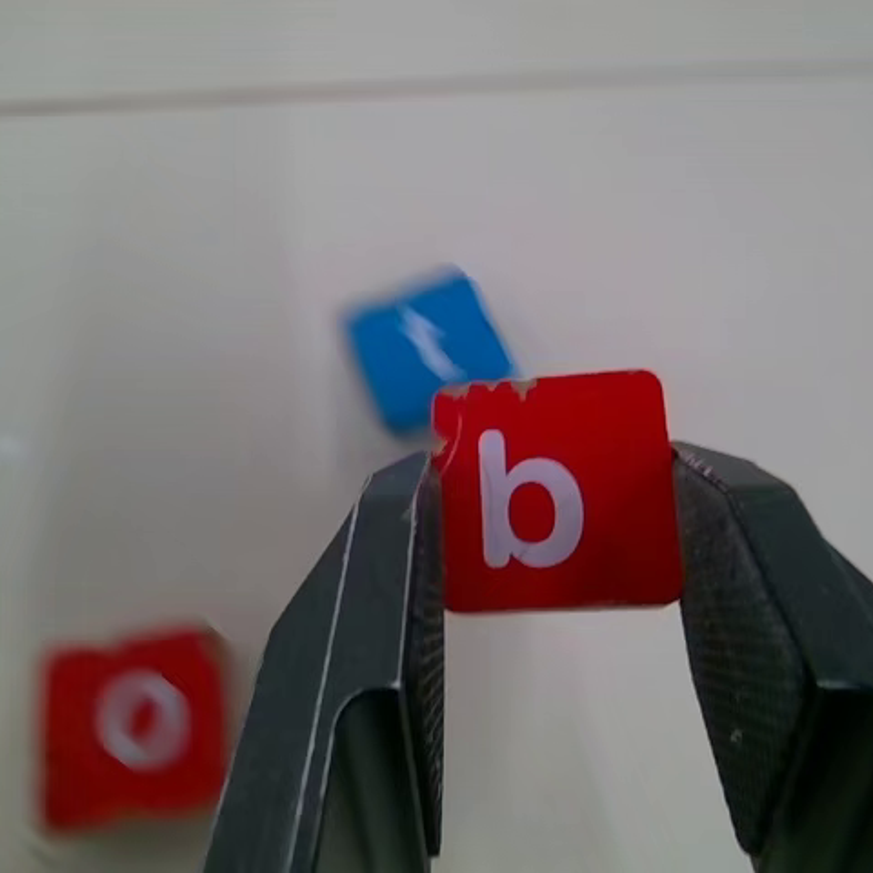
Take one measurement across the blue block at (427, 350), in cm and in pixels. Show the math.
Physical size ~ 3.0 cm
Edges: (366, 378), (489, 324)
Size in pixels = sqrt((489 - 366)**2 + (378 - 324)**2) = 134 px
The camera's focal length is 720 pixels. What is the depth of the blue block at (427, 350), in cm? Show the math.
Distance = focal length * physical size / size in pixels = 720 * 3.0 / 134 = 16.1 cm
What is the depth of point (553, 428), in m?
0.101
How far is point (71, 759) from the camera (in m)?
0.119
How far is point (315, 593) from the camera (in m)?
0.069
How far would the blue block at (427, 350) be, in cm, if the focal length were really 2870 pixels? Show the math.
Distance = focal length * physical size / size in pixels = 2870 * 3.0 / 134 = 64.3 cm
